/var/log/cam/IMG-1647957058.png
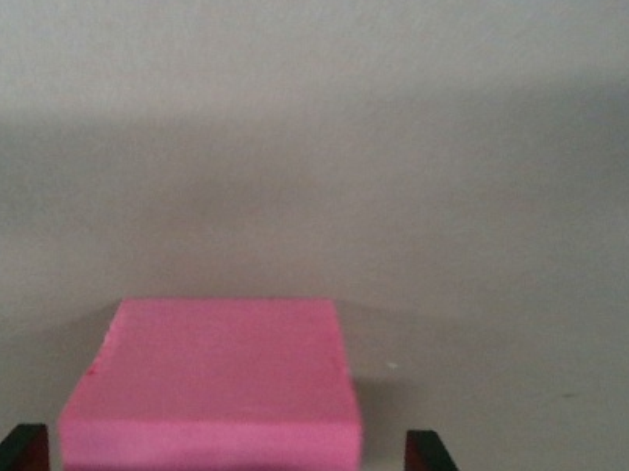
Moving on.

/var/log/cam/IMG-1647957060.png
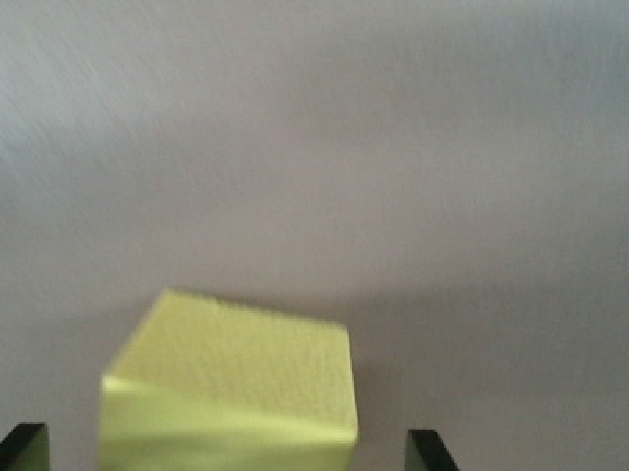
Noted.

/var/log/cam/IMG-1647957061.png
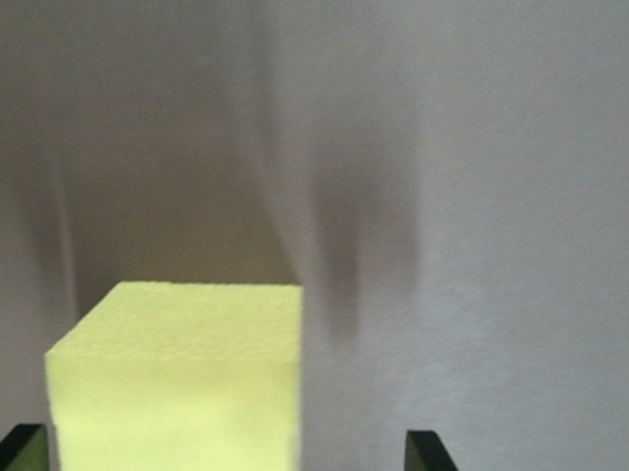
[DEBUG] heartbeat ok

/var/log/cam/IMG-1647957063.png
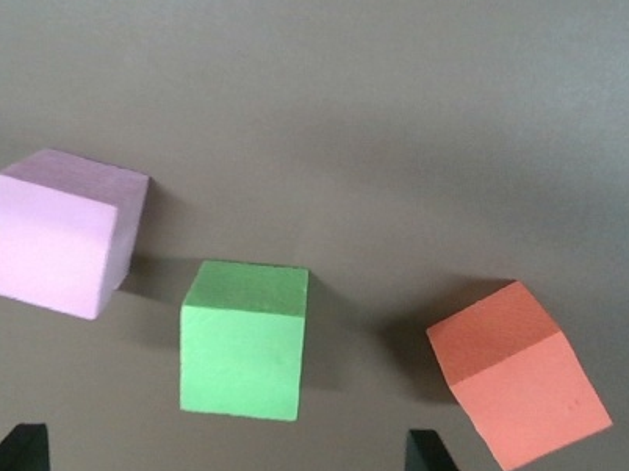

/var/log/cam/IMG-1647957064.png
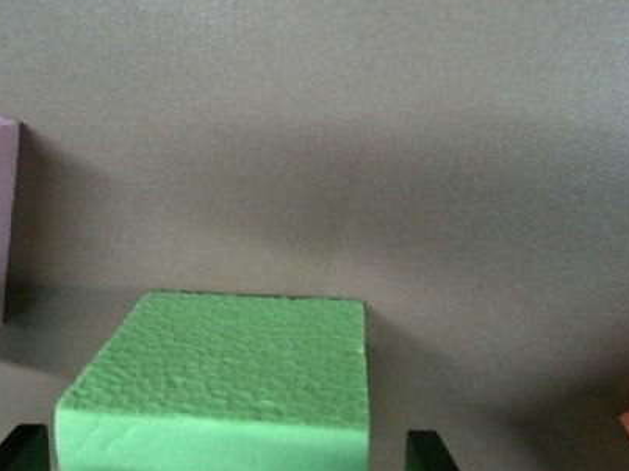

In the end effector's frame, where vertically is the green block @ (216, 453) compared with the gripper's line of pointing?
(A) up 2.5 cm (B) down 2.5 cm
A
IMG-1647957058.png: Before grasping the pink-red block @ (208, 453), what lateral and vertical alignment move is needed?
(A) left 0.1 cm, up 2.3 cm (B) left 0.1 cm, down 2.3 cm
A
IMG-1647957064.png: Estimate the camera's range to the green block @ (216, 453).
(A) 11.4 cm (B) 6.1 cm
A
